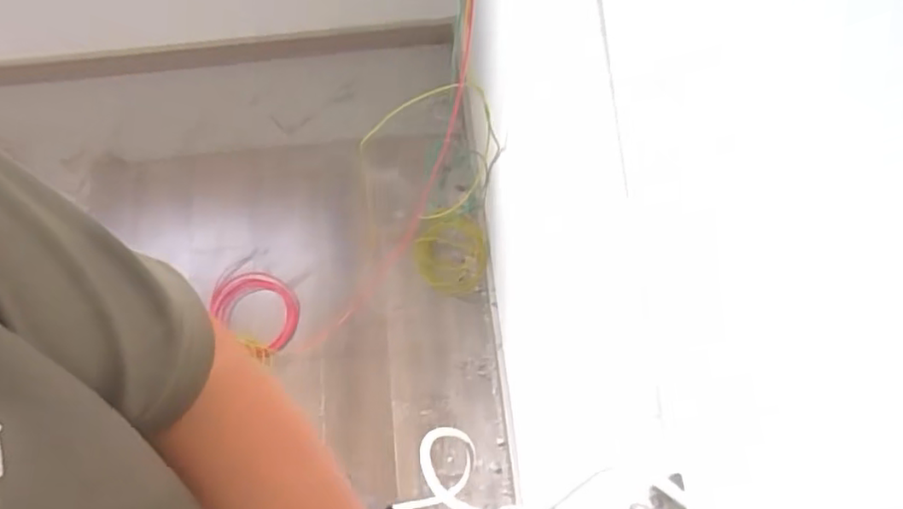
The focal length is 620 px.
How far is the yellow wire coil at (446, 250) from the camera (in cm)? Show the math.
Endpoints: (454, 213), (454, 296)
Physical size ≈ 17.6 cm
Size in the image = 296 - 213 = 83 px
Distance = focal length × physical size / size in the image = 620 × 17.6 / 83 = 131.5 cm
